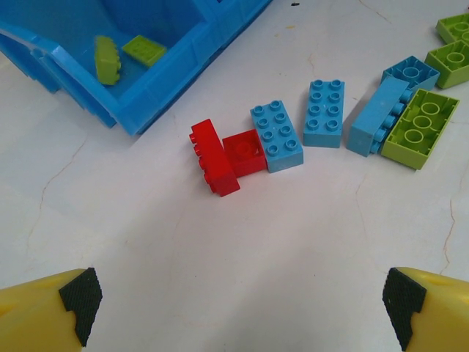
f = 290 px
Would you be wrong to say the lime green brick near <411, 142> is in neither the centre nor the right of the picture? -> Yes
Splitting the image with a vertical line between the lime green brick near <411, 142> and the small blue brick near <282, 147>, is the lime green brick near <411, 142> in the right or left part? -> Right
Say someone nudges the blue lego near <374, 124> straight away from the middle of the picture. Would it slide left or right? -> Right
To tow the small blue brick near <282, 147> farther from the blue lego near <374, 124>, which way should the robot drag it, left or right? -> Left
